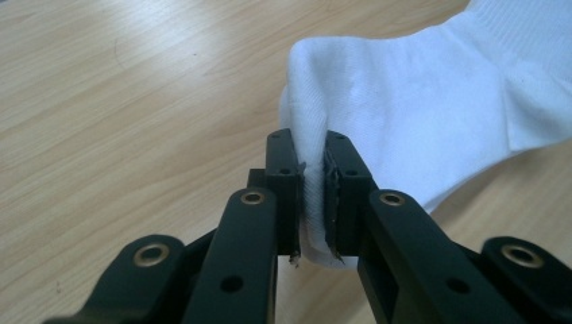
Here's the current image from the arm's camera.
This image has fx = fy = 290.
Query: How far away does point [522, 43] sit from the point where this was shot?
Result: 17.7cm
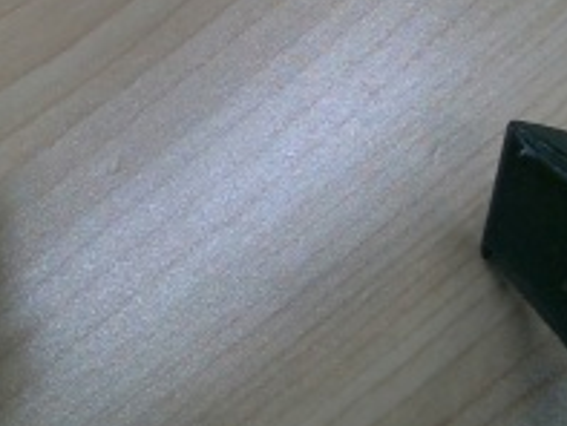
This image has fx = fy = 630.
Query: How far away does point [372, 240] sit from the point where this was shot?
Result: 10.7cm
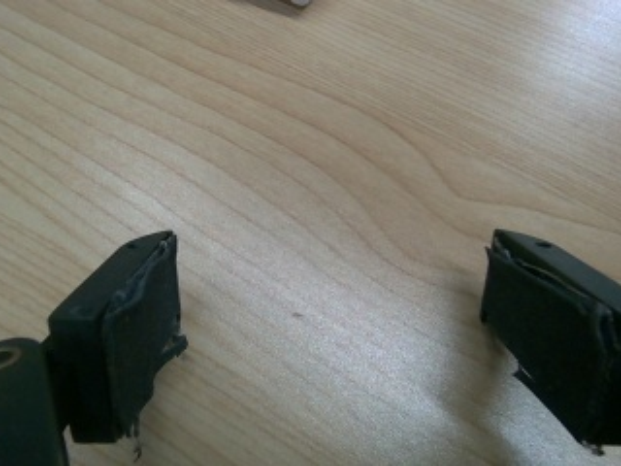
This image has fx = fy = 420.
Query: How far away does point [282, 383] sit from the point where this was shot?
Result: 9.8cm
